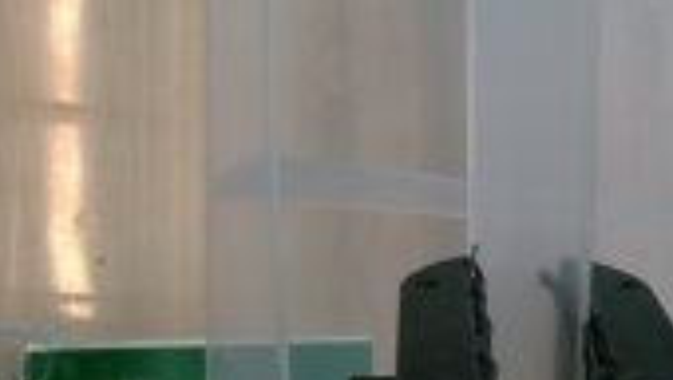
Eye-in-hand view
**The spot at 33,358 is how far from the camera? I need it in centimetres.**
16.2 centimetres

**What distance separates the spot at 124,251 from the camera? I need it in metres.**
0.255 metres

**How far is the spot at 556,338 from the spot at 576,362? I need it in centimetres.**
0.4 centimetres

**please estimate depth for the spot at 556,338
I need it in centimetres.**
9.5 centimetres

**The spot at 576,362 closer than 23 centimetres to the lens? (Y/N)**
Y

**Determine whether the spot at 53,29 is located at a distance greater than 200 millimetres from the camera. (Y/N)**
Y

